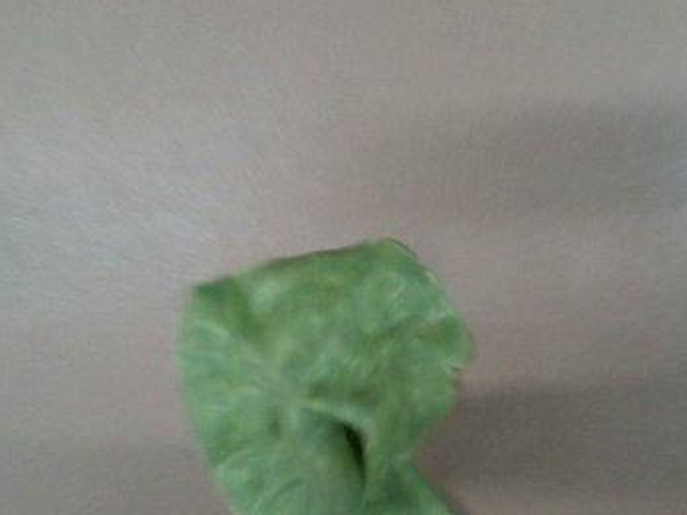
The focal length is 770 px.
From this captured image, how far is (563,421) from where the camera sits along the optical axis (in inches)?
9.49

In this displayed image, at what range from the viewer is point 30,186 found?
0.245 m

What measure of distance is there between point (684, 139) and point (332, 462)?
0.146 metres

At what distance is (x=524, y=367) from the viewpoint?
0.789ft

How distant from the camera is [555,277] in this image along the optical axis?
23.7cm

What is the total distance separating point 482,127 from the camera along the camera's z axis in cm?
23.5

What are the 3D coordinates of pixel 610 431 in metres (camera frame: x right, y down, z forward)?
(0.086, 0.056, 0.241)

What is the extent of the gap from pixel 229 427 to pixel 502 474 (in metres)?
0.090

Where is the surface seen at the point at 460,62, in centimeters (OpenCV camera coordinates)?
(3.5, -5.8, 23.4)

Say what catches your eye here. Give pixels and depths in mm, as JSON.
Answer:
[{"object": "crumpled lettuce", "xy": [324, 411], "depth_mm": 236}]

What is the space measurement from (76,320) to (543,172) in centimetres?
15.5

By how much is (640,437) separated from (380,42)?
14.8 cm

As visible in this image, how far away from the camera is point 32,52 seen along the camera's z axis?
0.241 m

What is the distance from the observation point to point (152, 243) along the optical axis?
244mm

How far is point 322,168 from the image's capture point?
23.9 cm
